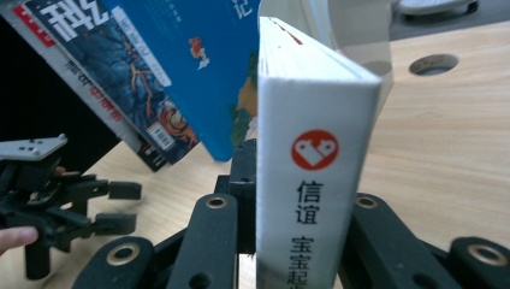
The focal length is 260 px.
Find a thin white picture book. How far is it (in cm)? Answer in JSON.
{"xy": [313, 181], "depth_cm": 5.1}
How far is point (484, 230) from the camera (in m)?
0.17
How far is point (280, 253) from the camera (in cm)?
6.2
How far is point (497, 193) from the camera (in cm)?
17.8
